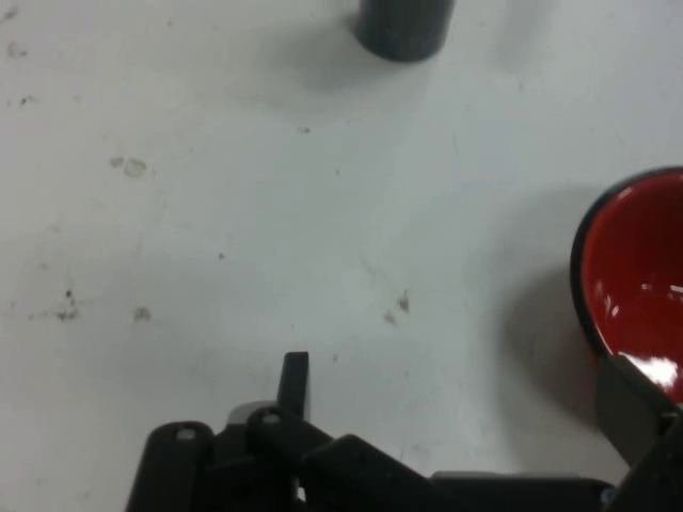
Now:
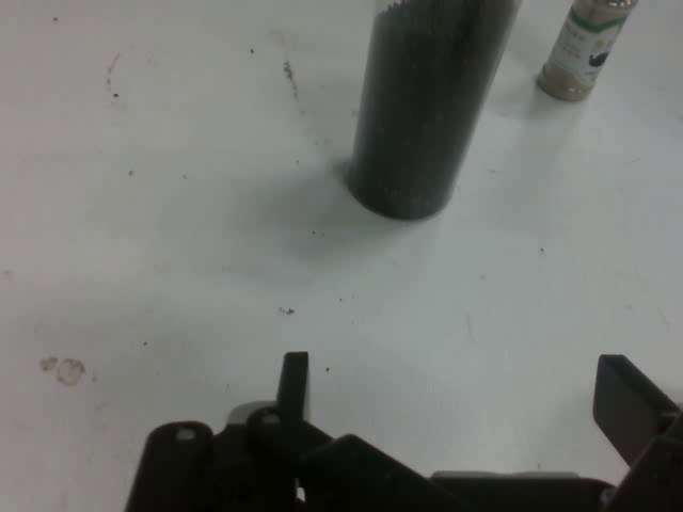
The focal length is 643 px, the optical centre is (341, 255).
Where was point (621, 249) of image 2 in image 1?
[589, 86]
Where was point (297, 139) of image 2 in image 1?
out of view
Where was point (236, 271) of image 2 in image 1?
[262, 99]
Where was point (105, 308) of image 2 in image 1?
[157, 124]
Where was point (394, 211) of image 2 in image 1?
[395, 53]
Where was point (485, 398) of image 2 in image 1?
[464, 193]
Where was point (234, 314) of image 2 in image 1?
[261, 130]
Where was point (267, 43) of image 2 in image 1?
out of view
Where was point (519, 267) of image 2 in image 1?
[500, 99]
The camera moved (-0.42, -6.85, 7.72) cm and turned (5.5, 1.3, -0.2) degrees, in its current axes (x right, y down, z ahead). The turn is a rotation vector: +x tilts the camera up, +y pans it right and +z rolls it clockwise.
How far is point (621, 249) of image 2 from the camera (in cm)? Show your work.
Match in image 1: (589, 86)
Lens distortion: small
With the camera's turn undone = (589, 86) rotated by (-5.5, -1.3, 0.2) degrees = (568, 152)
Shift in y = 152 - 249 = -97 px
Pixels from centre = 152 - 255 = -103 px
Depth = (focal length * move down - pixels from centre * move ahead) / shift = (643 * (-6.85) - (-103) * 7.72) / (-97) = (-4404.55 - (-795.16)) / (-97) = -3609.39 / (-97) = 37.2 cm
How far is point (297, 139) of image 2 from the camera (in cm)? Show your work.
Match in image 1: out of view, so can't triangulate
Depth: about 40.7 cm
